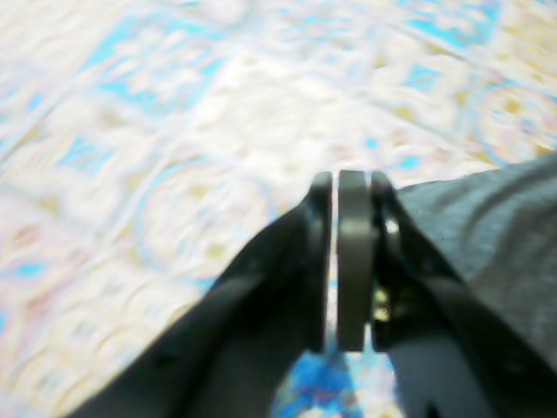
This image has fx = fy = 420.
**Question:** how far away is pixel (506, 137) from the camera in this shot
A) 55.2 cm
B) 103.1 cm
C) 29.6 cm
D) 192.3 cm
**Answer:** C

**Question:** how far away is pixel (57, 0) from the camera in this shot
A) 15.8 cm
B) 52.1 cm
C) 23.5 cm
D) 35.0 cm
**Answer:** D

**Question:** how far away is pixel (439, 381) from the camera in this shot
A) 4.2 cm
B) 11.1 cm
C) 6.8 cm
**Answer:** C

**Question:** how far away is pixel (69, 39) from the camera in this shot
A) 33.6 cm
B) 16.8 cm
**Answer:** A

